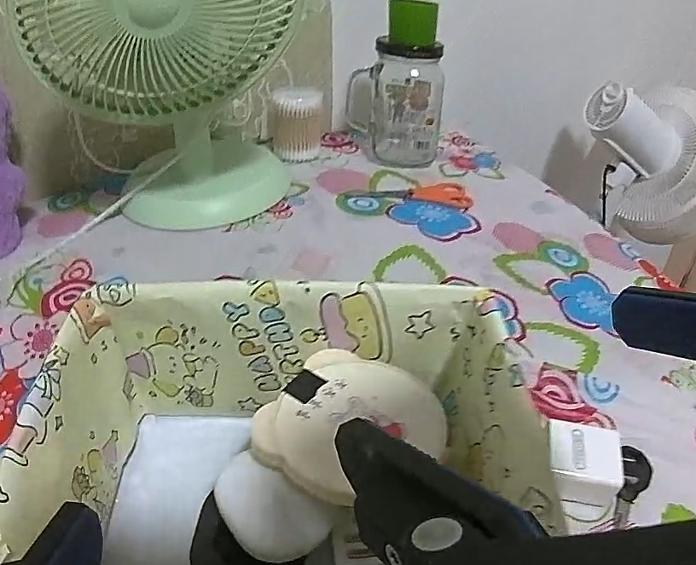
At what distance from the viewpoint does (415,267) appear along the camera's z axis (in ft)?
1.377

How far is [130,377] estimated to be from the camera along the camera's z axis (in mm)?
253

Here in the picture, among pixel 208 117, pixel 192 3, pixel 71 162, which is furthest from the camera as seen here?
pixel 71 162

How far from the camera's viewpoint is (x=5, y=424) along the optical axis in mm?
272

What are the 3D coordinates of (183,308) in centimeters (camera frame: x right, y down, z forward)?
(-7.5, 1.1, 23.1)

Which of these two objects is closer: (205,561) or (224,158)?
(205,561)

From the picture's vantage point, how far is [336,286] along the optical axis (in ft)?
0.772

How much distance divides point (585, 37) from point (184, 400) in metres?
0.864

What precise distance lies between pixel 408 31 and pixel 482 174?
0.180 meters

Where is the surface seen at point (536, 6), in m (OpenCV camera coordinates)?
(0.295, -0.434, 0.695)

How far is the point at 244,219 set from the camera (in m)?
0.471

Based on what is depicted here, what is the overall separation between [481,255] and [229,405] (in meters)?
0.265

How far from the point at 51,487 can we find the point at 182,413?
106mm

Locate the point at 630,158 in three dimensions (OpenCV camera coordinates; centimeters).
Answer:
(45.4, -21.2, 74.2)

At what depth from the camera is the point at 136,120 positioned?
376 mm

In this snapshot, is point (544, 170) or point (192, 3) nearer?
point (192, 3)

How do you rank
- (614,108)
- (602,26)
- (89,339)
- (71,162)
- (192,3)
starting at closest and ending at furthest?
(89,339) < (192,3) < (71,162) < (614,108) < (602,26)

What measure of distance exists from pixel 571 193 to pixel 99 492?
3.237 feet

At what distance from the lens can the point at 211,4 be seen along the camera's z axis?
0.316m

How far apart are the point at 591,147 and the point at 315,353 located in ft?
2.934

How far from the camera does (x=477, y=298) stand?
0.784ft

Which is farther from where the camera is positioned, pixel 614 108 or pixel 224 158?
pixel 614 108

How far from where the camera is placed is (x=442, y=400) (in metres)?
0.263
